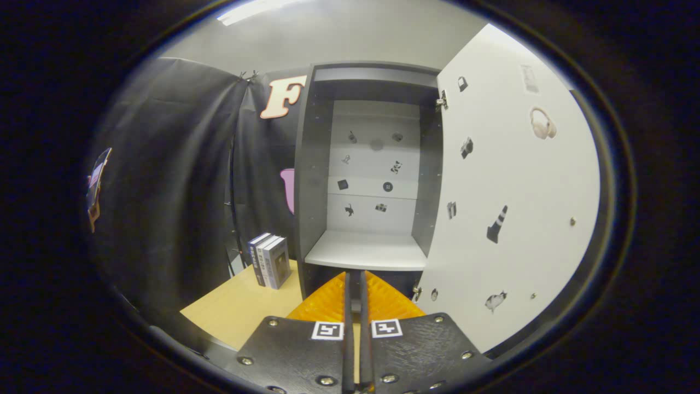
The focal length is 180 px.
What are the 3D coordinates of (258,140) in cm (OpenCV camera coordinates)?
(-50.6, -38.5, 80.2)

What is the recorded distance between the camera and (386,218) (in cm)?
69.3

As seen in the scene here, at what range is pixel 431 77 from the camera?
0.355m

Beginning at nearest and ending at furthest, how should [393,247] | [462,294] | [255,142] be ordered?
[462,294]
[393,247]
[255,142]

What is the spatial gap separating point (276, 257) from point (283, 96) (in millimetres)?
929

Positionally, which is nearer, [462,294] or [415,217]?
[462,294]

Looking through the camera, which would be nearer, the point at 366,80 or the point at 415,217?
the point at 366,80

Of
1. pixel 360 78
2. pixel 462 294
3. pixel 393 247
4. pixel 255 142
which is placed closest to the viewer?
pixel 462 294

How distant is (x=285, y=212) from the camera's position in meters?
0.862

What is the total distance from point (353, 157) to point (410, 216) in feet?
1.137

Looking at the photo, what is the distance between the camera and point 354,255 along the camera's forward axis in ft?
1.632

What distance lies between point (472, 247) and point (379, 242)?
387mm

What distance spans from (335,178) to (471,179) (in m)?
0.515

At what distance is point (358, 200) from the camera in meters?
0.696

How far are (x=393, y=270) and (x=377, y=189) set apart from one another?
360 mm

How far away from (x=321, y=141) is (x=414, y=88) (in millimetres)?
353

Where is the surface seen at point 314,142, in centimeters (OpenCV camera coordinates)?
(-11.3, -20.4, 47.8)

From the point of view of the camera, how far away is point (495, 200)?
0.649ft

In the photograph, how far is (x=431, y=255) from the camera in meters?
0.400

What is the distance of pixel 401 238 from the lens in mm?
642

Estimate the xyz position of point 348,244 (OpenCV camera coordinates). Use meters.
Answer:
(-0.017, 0.152, 0.577)

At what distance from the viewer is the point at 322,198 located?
628 mm
